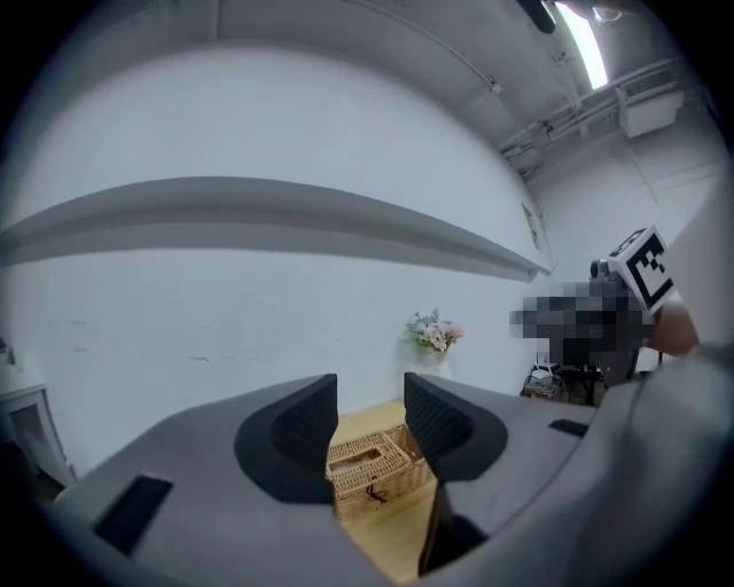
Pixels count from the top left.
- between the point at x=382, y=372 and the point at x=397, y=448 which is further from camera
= point at x=382, y=372
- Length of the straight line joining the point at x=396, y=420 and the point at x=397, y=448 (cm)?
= 25.0
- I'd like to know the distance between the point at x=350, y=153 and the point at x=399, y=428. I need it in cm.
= 86.1
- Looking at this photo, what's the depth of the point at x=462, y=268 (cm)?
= 94.9
